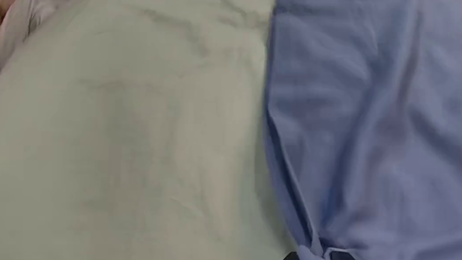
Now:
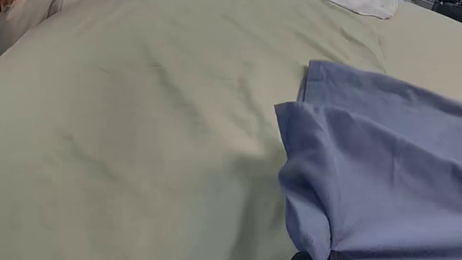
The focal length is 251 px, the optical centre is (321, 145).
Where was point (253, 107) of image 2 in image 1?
[237, 11]
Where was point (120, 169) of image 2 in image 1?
[133, 81]
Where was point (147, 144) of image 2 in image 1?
[153, 58]
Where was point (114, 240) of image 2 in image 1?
[135, 127]
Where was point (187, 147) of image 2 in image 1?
[187, 48]
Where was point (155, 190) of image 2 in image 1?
[166, 81]
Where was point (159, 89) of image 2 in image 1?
[154, 25]
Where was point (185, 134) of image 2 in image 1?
[184, 42]
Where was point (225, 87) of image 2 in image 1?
[209, 7]
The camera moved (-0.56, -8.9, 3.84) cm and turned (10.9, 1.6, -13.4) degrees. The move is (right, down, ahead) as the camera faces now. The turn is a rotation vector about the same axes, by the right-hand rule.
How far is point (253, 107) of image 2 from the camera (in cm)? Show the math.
Match in image 1: (237, 11)
Lens distortion: too large to triangulate
Depth ≈ 25.0 cm
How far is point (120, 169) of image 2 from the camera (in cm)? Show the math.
Match in image 1: (133, 81)
Lens distortion: too large to triangulate
Depth ≈ 17.1 cm
